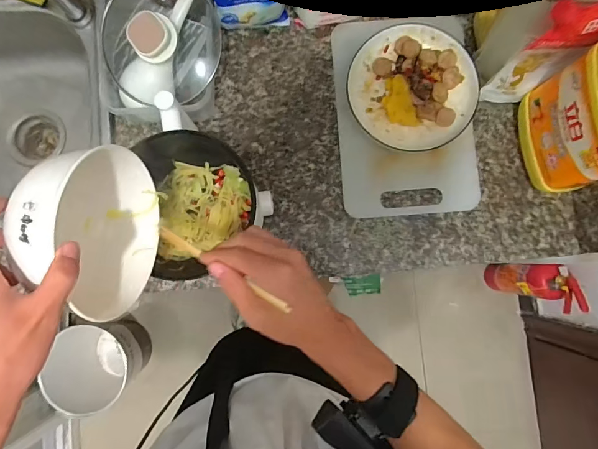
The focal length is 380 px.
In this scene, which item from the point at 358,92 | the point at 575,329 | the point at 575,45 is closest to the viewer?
the point at 575,45

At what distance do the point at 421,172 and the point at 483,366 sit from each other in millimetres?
1293

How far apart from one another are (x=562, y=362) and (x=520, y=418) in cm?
35.1

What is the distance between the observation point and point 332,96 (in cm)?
58.2

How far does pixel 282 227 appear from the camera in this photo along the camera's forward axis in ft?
1.844

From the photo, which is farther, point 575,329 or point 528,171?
point 575,329

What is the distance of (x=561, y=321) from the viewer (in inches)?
48.38

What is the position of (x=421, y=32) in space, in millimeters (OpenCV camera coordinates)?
(182, -284, 563)

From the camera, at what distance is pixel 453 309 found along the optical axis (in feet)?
5.068

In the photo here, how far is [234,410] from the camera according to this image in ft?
1.525

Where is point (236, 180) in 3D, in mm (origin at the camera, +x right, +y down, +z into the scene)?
(-82, -59, 503)

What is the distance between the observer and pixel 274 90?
0.580 m

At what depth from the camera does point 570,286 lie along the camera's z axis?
1.051 meters

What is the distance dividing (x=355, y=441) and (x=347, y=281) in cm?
82.8

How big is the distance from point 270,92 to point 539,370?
4.679 ft

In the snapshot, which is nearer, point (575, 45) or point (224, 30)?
point (575, 45)

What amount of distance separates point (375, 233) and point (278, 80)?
27.7 centimetres

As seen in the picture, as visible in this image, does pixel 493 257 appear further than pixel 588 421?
No

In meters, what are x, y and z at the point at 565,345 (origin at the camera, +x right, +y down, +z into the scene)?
(0.862, 0.391, 1.232)

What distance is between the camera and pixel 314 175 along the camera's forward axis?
567 mm

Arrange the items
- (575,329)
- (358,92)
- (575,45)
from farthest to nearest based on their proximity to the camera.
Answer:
(575,329) → (358,92) → (575,45)

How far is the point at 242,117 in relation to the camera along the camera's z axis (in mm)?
576

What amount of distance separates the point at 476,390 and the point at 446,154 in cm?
135.3
